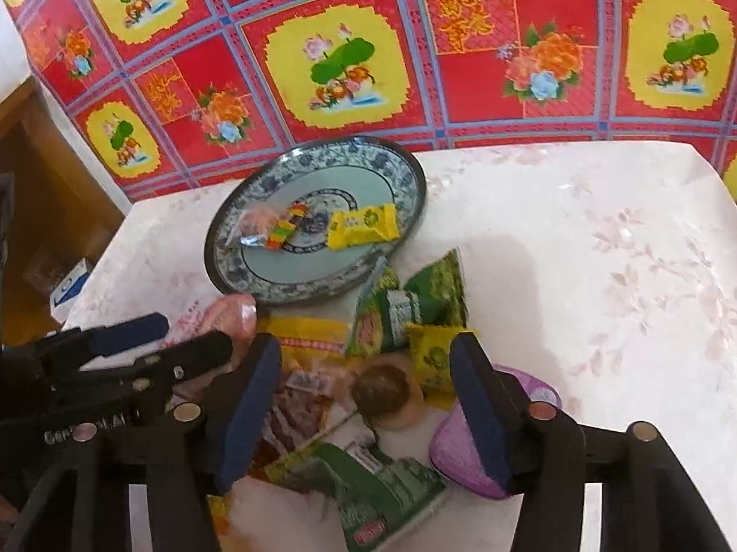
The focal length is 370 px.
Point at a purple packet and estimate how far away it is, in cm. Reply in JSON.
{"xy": [454, 454], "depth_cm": 13.5}
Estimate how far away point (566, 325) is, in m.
0.170
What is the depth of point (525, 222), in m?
0.222
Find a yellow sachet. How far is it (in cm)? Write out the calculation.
Position in the image: (367, 225)
Edge pixels: (328, 231), (396, 221)
Apparent size = sqrt((396 - 328)^2 + (231 - 221)^2) = 69 px
True size: about 4.6 cm
Depth = focal length * true size / apparent size = 370 * 4.6 / 69 = 24.7 cm
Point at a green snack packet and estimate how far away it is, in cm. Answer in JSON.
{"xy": [381, 495], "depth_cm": 11.7}
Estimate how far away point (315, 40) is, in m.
0.257
